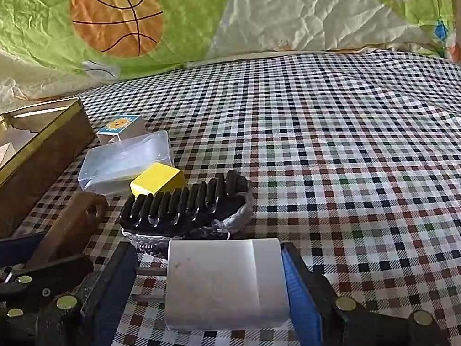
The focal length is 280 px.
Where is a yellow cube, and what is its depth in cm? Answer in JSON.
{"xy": [159, 178], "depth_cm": 18.4}
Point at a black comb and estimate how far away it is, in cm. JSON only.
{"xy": [169, 215], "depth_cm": 13.9}
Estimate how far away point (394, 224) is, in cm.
14.7
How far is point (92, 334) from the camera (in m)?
0.07
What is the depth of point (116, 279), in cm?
9.2
